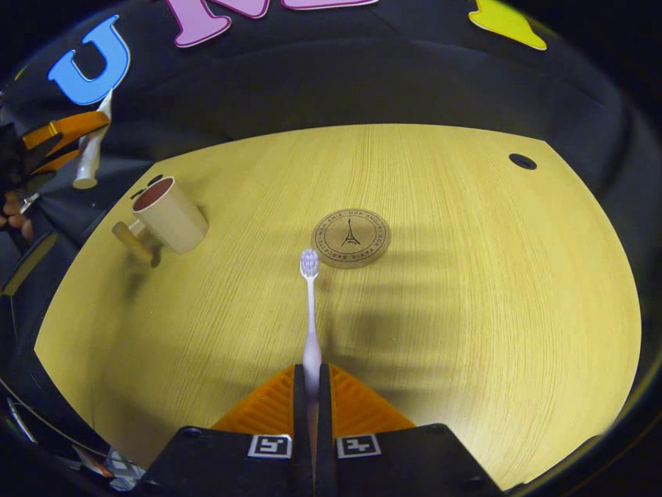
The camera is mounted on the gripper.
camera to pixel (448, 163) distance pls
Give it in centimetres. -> 34.3 cm.
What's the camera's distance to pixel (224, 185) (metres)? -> 0.411 m.
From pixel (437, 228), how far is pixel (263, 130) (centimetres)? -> 45.4 cm.
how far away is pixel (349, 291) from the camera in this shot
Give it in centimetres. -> 23.7 cm.
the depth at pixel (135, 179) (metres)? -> 0.612 m.
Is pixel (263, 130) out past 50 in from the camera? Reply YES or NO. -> NO.
